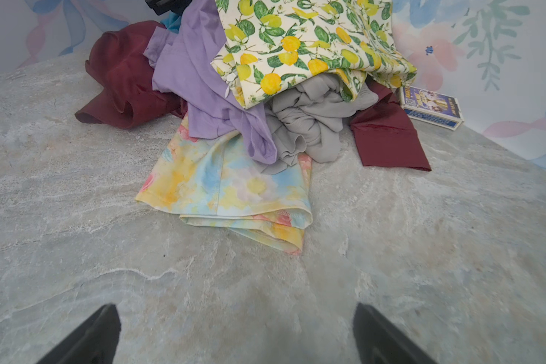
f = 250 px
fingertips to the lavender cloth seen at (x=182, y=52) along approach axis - 30.4 centimeters
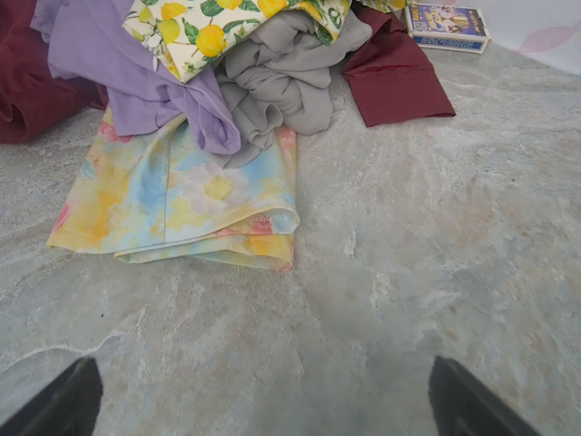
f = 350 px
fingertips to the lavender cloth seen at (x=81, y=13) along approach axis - 28.5 centimeters
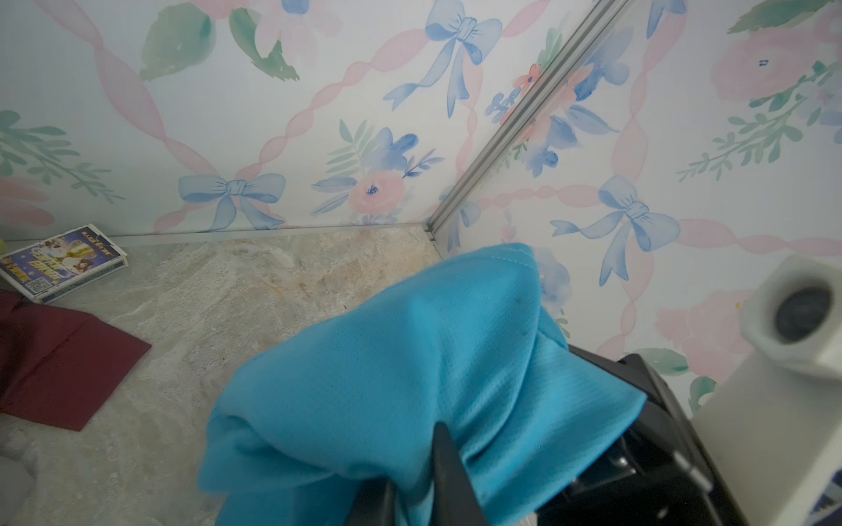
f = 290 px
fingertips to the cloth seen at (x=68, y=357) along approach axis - 18.1 centimeters
